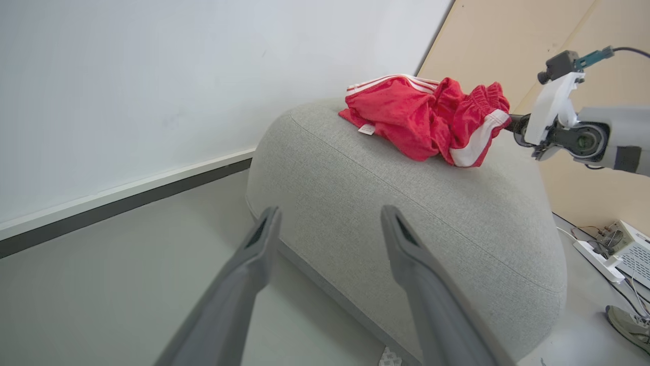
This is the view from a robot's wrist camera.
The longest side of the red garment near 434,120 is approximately 25 centimeters.
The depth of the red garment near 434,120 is 37 centimeters.
